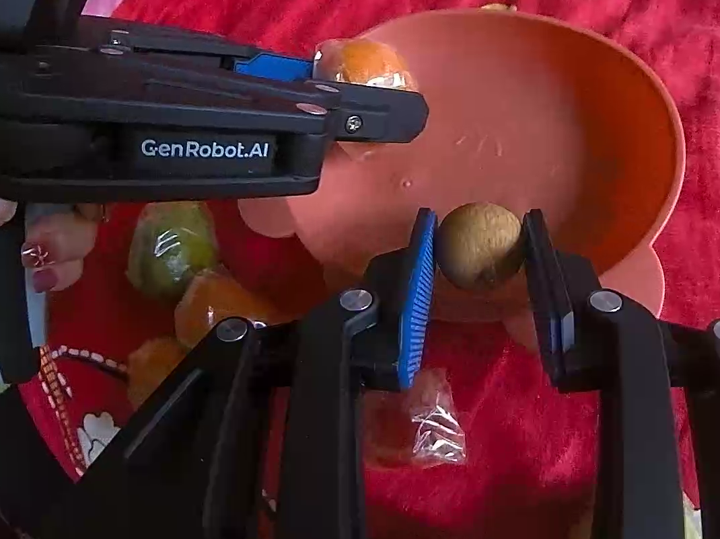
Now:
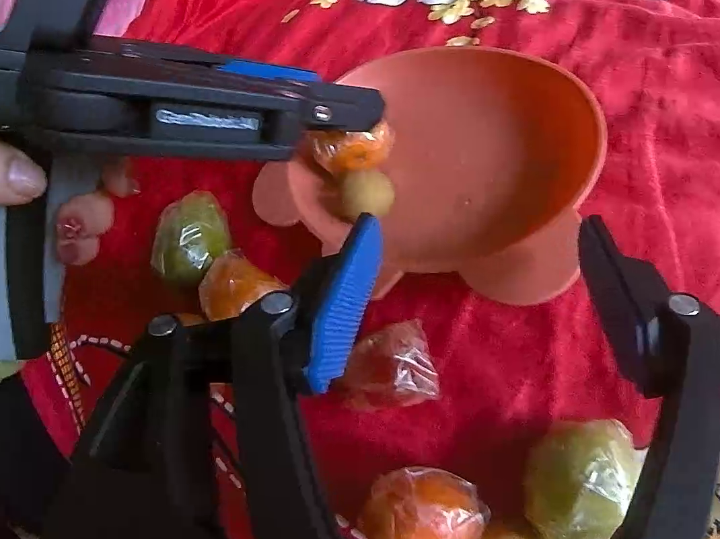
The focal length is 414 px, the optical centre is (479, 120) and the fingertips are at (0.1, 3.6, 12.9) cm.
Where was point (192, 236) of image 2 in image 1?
[169, 245]
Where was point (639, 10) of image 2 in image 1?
out of view
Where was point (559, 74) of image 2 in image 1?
[618, 52]
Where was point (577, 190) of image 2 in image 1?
[660, 208]
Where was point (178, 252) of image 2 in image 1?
[156, 263]
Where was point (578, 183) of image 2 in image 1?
[658, 197]
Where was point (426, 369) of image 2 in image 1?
[449, 429]
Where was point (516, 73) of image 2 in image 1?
[567, 47]
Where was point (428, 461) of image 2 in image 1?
[451, 525]
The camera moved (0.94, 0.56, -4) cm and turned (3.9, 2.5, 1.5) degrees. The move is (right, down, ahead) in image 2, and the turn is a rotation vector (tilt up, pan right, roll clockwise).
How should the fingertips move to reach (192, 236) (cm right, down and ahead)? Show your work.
In image 1: (169, 245)
Lens distortion: too large to triangulate
Depth by eye ≈ 15.6 cm
Right of the camera ≈ -13.7 cm
Down from the camera ≈ 5.5 cm
From the fingertips = (right, down, depth) − fingertips = (-13.7, 5.5, 15.6) − (0.1, 3.6, 12.9) = (-13.8, 1.9, 2.7) cm
Between the fingers? no
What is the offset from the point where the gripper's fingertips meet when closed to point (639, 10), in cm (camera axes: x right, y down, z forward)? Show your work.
In image 1: out of view, so can't triangulate
Depth by eye ≈ 26.2 cm
Right of the camera ≈ 11.0 cm
Down from the camera ≈ -7.6 cm
From the fingertips = (right, down, depth) − fingertips = (11.0, -7.6, 26.2) − (0.1, 3.6, 12.9) = (10.9, -11.2, 13.3) cm
Between the fingers? no
